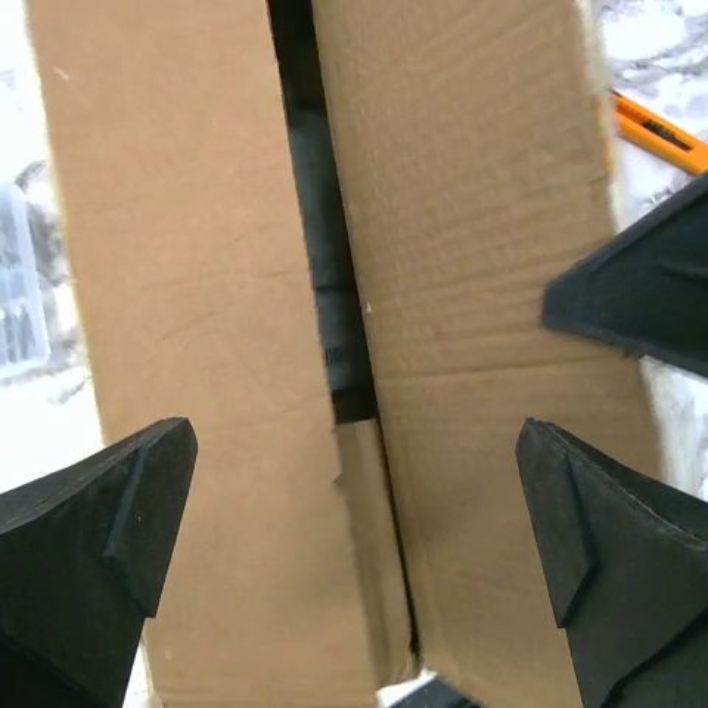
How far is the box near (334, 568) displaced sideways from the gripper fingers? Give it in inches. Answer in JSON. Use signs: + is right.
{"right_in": -0.5}
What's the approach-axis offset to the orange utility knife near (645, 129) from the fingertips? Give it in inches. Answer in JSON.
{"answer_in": 13.2}
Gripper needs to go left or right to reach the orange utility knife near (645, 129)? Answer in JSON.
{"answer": "right"}
